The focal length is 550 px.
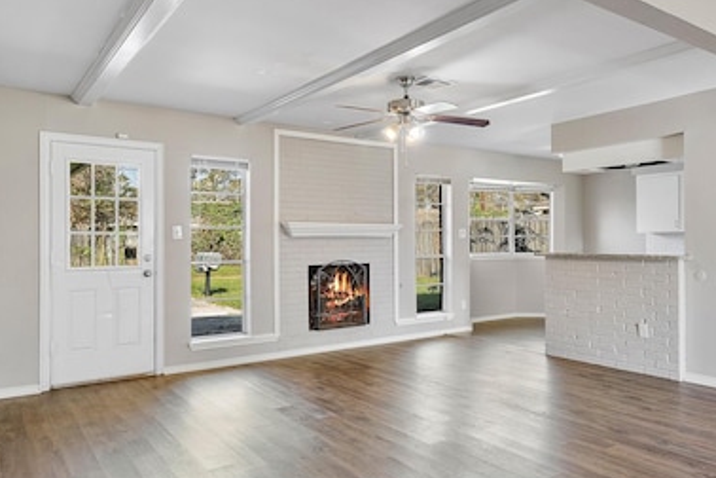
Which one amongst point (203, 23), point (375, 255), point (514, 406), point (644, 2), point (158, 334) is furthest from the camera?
point (375, 255)

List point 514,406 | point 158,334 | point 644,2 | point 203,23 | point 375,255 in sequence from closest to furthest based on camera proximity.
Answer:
point 644,2 → point 203,23 → point 514,406 → point 158,334 → point 375,255

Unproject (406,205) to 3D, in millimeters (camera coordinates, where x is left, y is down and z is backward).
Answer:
(-631, -421, -7017)

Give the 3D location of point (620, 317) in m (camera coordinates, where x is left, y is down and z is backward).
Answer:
(-2.56, 0.77, -5.23)

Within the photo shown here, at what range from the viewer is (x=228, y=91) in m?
4.75

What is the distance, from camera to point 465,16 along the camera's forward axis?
297 cm

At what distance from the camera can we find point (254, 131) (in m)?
5.88

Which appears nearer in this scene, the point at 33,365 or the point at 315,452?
the point at 315,452

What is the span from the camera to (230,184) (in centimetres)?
594

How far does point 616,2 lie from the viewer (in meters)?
2.11

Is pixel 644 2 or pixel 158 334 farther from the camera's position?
pixel 158 334

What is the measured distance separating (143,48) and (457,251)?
16.0 feet

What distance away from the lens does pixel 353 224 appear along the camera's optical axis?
21.2 feet

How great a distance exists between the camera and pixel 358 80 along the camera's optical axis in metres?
4.33

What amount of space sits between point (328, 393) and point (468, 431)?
54.0 inches

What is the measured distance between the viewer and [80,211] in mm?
5012

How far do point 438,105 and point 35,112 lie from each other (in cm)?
341

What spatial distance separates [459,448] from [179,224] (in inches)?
137

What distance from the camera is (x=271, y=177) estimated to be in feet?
19.6

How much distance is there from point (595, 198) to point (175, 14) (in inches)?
298

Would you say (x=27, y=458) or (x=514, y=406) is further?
(x=514, y=406)

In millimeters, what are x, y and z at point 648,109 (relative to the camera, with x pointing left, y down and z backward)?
(-2754, -1224, -5078)

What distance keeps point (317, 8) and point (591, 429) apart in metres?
3.11
